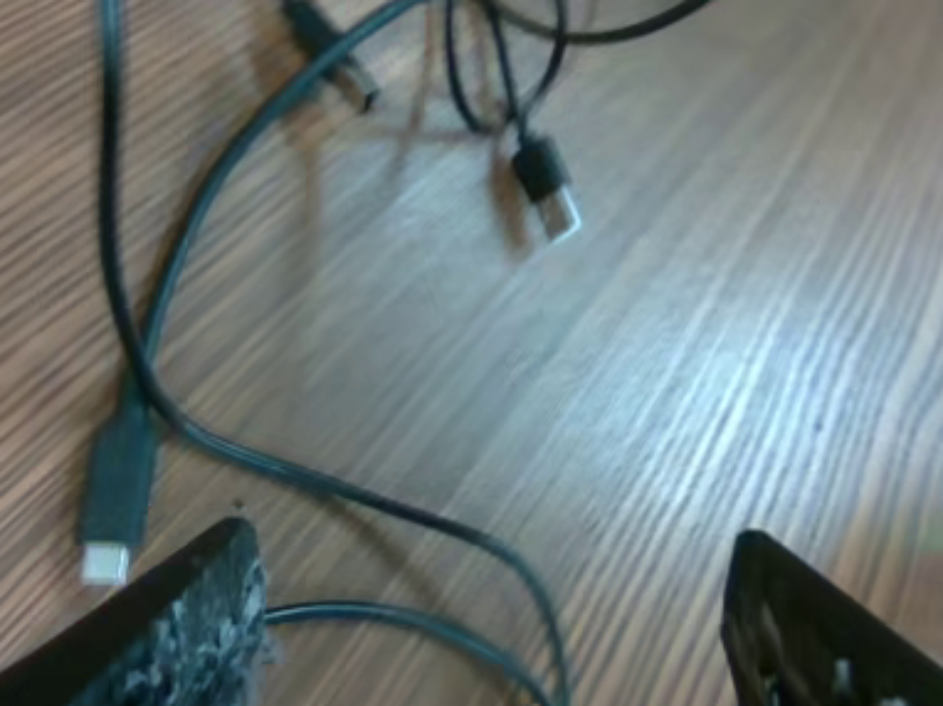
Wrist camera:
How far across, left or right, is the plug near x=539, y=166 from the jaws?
To line the gripper up with the plug near x=539, y=166, it needs to move 11 millimeters to the right.
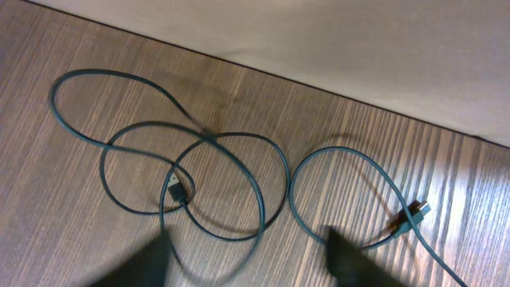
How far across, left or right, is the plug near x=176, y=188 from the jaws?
To line the gripper up with the plug near x=176, y=188, it needs to move 83 millimeters to the left.
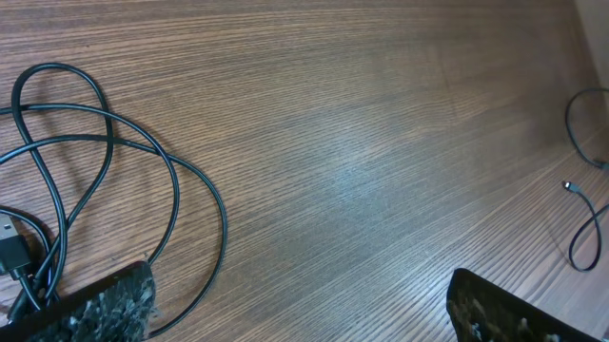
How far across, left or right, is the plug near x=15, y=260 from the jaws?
To line the gripper up with the plug near x=15, y=260, it needs to move 150 millimeters to the left.
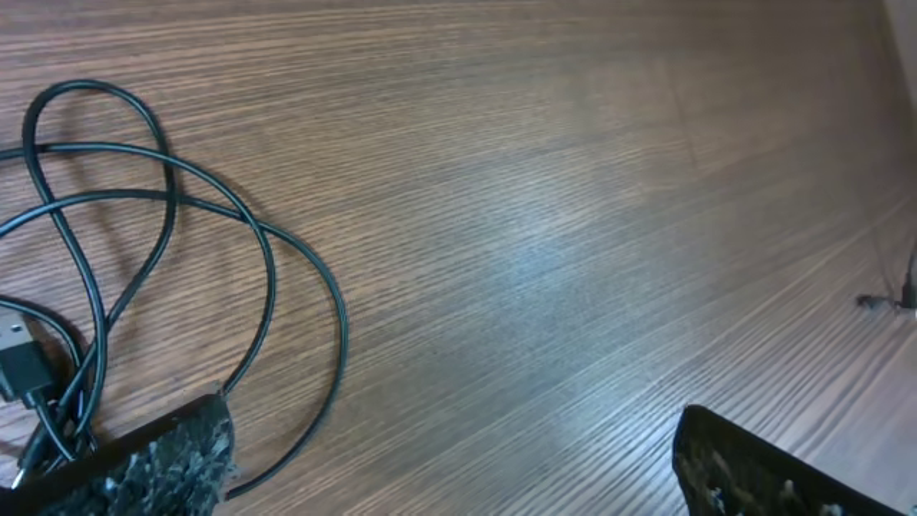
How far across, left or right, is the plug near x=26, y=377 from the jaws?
To line the gripper up with the plug near x=26, y=377, it needs to move 148 millimeters to the left.
